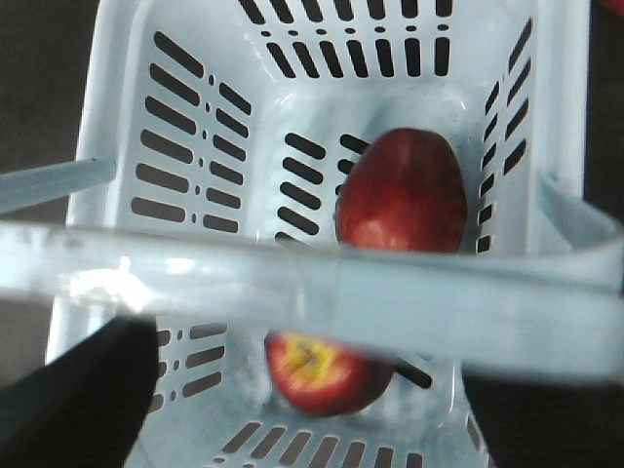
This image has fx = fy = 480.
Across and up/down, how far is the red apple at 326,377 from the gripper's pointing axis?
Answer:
right by 0.9 cm, down by 9.5 cm
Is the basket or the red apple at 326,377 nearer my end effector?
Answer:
red apple
